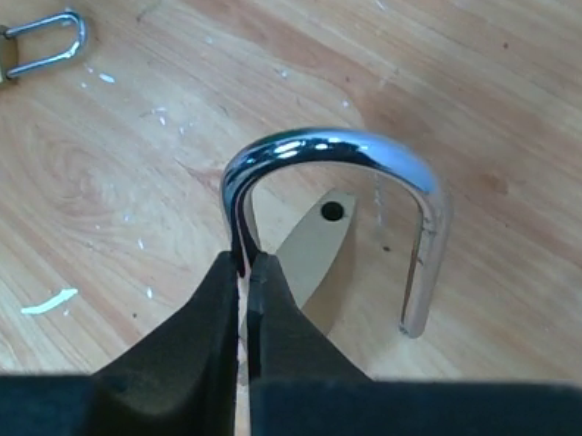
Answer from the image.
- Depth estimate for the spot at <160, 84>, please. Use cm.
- approx. 27.5 centimetres
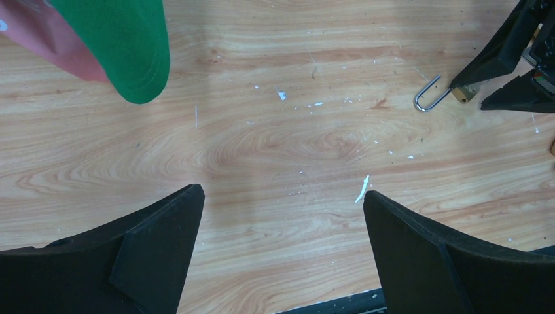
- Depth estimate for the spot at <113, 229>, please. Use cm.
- approx. 8.6 centimetres
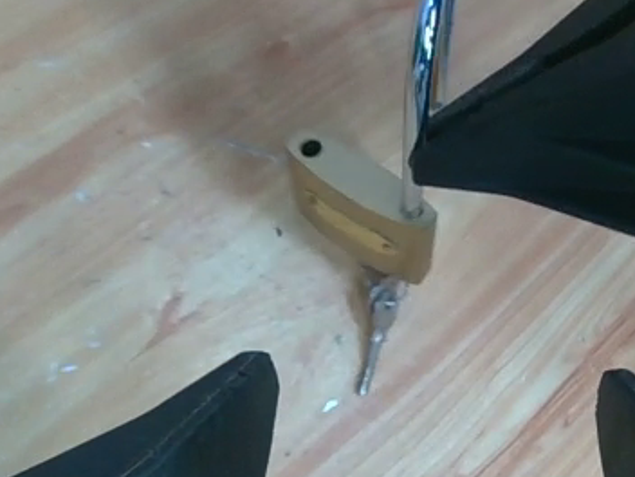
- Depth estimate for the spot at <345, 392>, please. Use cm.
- approx. 31.1 centimetres
